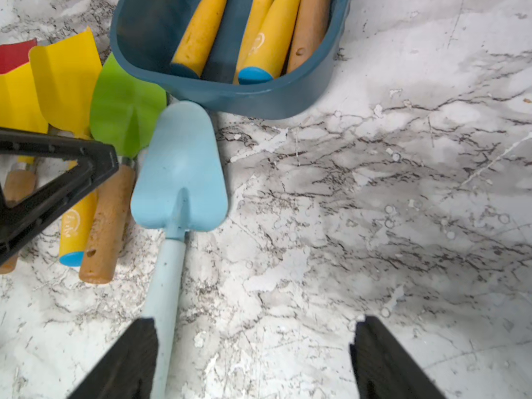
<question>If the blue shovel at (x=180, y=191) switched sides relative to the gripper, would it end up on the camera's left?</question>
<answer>no</answer>
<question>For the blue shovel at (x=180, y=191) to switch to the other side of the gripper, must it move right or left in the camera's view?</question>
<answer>right</answer>
